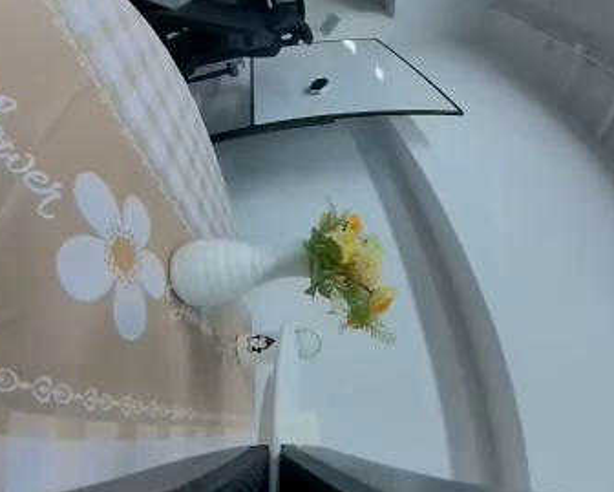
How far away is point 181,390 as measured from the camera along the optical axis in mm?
314

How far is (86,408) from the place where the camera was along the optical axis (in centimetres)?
14.9

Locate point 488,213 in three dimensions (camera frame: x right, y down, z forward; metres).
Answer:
(0.721, -0.153, 1.040)

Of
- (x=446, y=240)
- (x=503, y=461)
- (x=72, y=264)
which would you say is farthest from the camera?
(x=446, y=240)

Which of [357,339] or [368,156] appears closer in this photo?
[357,339]

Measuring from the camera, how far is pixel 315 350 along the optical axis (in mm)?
657

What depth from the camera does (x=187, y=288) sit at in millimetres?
362

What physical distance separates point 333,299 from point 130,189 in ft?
0.965

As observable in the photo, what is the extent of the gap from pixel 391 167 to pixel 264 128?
68.0cm

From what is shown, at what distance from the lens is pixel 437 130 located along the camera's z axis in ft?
4.652

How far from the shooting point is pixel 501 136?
1.438 m

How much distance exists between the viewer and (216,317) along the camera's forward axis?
532mm

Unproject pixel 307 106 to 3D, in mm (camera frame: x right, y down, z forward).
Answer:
(14, -620, 1215)

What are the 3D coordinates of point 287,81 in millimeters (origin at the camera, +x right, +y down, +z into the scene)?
(-85, -903, 1456)

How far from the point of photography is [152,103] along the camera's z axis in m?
0.403

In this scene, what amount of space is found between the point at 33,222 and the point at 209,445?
388mm

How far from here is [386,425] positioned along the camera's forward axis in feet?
2.285

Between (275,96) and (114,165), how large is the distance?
1.234 m

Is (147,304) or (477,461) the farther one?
(477,461)

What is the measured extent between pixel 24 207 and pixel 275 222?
3.530ft

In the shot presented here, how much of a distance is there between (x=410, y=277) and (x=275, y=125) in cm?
81.3

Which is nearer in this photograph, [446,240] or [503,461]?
[503,461]

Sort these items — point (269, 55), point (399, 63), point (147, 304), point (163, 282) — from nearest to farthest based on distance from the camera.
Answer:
point (147, 304)
point (163, 282)
point (269, 55)
point (399, 63)
